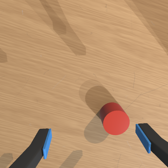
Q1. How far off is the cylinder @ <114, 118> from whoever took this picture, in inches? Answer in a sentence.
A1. The cylinder @ <114, 118> is at a depth of 8.5 in.

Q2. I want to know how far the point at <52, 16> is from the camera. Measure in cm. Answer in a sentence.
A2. The camera is separated from the point at <52, 16> by 20.9 cm.

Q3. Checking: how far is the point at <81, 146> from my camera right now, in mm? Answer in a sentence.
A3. Measured from the camera, the point at <81, 146> is 255 mm away.

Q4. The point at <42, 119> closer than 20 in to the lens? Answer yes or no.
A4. yes

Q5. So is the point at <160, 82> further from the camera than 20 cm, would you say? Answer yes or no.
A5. yes

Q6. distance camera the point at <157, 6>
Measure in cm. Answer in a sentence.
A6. The point at <157, 6> lies at roughly 21.5 cm from the camera.

